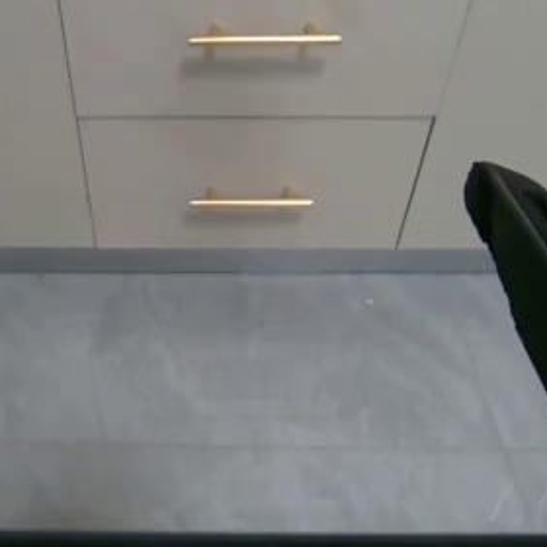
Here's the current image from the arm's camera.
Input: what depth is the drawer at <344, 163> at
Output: Approx. 73.6 centimeters.
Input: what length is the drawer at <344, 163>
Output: Approx. 38.2 centimeters.
